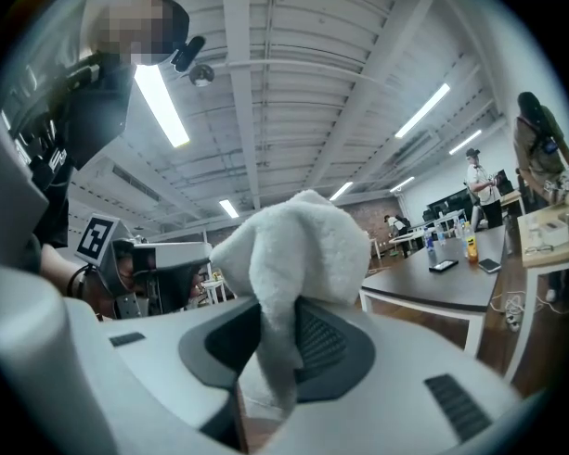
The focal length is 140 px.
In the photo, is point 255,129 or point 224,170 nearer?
point 255,129

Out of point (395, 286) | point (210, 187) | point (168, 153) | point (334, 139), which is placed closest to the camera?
point (395, 286)

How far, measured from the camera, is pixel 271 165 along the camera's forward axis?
2.837 m

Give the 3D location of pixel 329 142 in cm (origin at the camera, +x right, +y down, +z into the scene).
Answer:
(85.4, -161.6, 234.5)

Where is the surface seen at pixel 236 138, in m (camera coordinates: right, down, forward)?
(-0.748, -1.390, 1.885)

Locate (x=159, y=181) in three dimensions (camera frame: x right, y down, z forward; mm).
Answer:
(-2308, -848, 1974)

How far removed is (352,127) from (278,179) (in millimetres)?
2124

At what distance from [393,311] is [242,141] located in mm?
2959

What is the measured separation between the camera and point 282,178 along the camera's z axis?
3.486m

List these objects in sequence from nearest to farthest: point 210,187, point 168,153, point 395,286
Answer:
point 395,286, point 168,153, point 210,187

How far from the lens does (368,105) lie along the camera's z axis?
138.9 cm

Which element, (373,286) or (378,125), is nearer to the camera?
(373,286)

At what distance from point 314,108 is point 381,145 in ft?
7.620

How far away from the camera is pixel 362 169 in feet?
12.230

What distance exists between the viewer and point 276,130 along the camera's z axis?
192.8 cm

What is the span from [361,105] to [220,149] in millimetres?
2245

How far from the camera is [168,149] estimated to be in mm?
1591

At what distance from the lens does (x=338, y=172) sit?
3868 millimetres

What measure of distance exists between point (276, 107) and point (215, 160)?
1.390m

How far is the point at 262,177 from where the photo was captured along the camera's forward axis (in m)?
3.215

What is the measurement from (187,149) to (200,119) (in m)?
0.620

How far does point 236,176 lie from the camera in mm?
2876

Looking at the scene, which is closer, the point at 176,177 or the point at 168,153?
the point at 168,153
